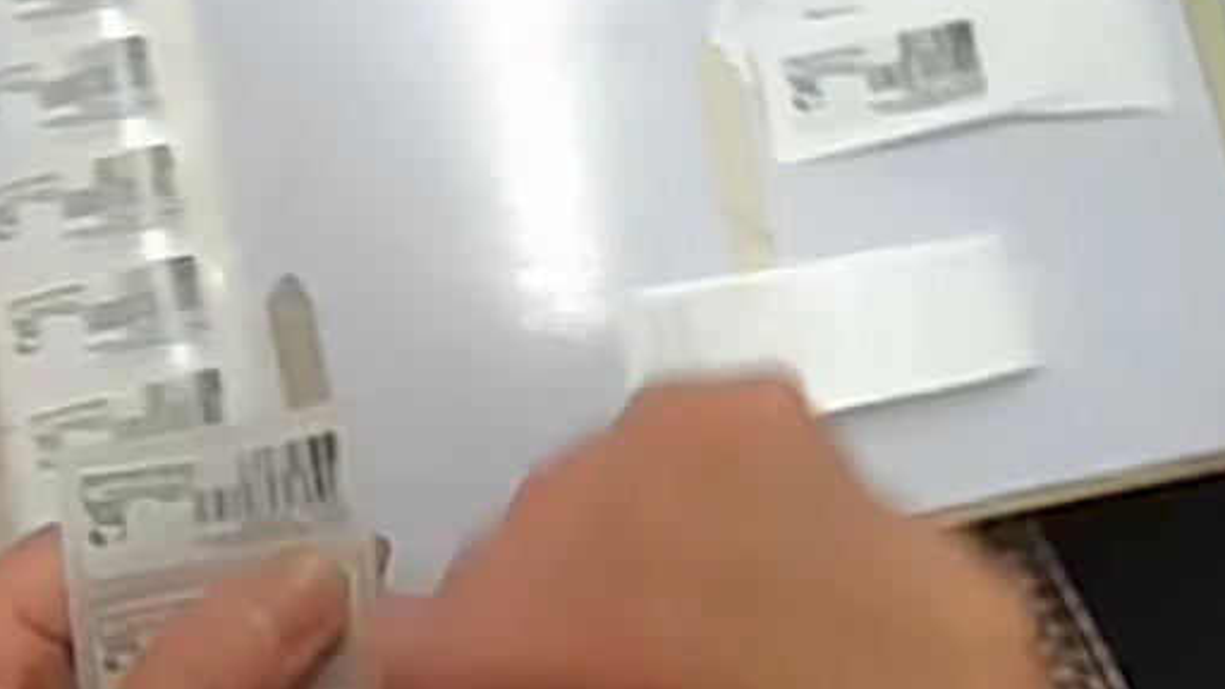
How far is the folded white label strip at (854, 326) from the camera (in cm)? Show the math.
Opposite edges: (626, 374), (1030, 307)
Actual size ≈ 9.1 cm
Size in the image = √((1030 − 626)² + (374 − 307)²) = 410 px
Focal length ≈ 1630 px
Depth = focal length × actual size / size in the image = 1630 × 9.1 / 410 = 36.2 cm
